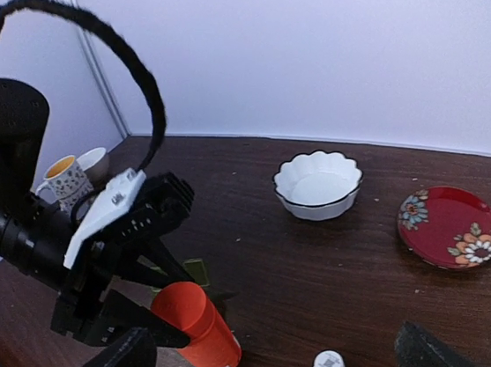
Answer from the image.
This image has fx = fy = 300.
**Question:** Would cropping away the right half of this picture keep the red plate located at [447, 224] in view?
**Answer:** no

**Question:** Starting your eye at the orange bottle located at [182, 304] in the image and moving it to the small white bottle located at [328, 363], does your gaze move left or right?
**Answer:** right

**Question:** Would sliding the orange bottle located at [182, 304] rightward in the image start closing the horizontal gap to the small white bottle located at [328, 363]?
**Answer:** yes

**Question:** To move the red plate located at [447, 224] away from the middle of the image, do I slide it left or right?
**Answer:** right

